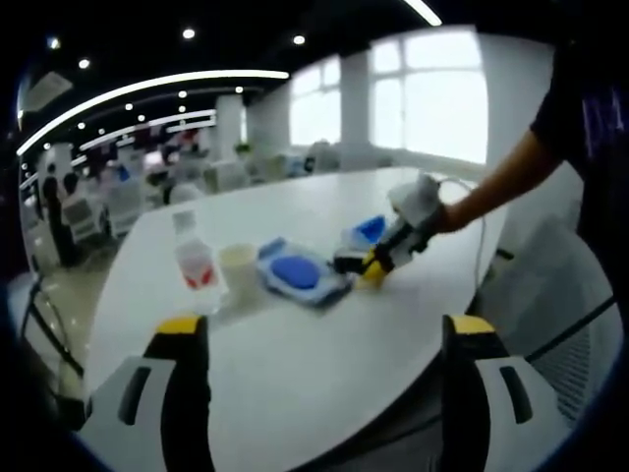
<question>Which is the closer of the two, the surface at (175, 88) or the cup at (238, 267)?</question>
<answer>cup at (238, 267)</answer>
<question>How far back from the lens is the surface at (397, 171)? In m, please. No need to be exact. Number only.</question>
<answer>1.7</answer>
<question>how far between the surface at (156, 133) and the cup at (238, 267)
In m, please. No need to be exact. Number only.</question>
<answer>3.3</answer>
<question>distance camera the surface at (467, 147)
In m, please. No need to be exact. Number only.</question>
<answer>1.8</answer>
